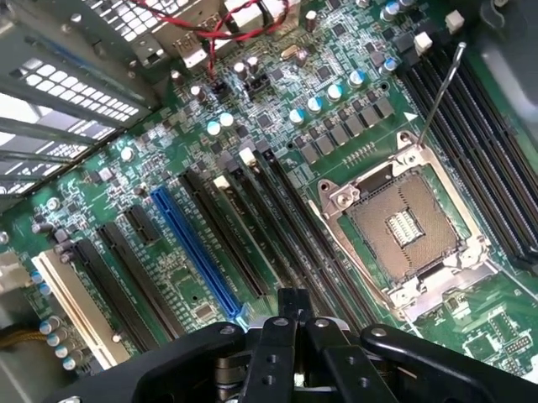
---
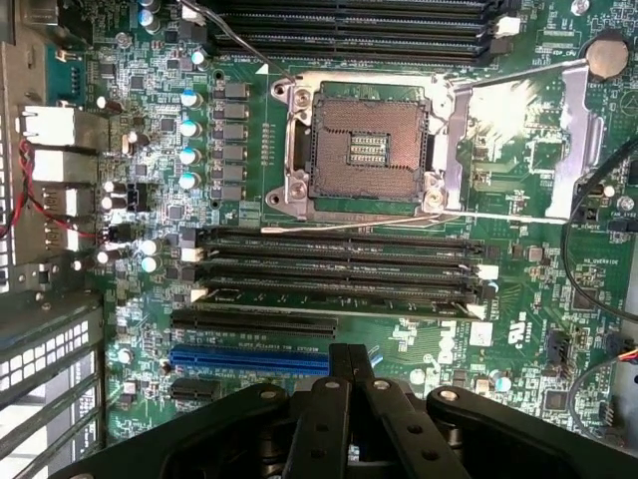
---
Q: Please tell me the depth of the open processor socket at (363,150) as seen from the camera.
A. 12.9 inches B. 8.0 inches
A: B.
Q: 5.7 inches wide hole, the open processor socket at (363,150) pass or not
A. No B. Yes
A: B.
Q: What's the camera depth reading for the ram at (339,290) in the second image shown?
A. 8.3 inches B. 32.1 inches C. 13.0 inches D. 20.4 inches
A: A.
